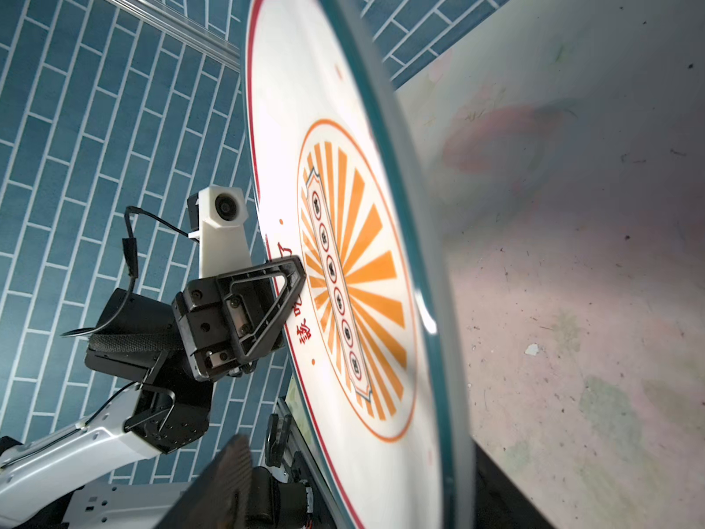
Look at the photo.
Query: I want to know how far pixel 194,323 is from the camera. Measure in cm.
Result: I'd say 19.7 centimetres.
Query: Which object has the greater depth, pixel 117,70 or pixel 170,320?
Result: Pixel 117,70.
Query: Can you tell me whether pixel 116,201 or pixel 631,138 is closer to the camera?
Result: It's pixel 631,138.
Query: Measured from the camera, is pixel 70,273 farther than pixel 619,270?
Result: Yes
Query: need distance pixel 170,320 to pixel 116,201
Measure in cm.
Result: I get 53.3 centimetres.
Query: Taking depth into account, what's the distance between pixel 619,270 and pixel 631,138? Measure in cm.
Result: The distance is about 10.2 centimetres.
